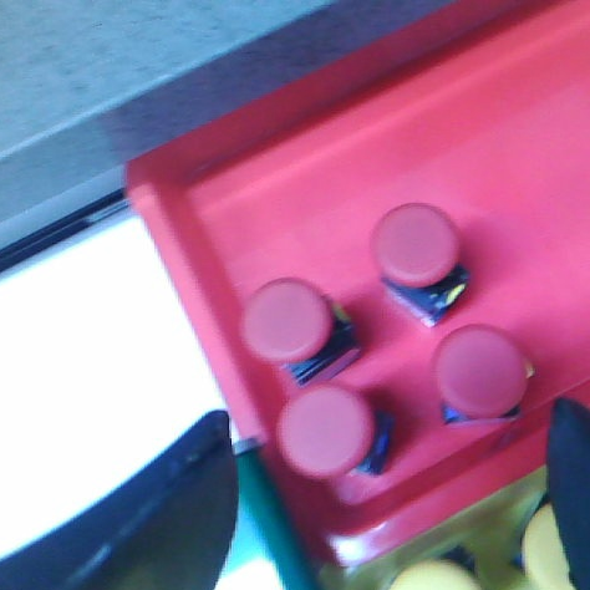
> To find the yellow button at (431, 578) in a copy of this photo flipped top-to-bottom, should you look on the right or left?
Right.
> Which way should the camera pan to push the yellow button at (431, 578) out of the frame as quickly as possible: right or left?
Left.
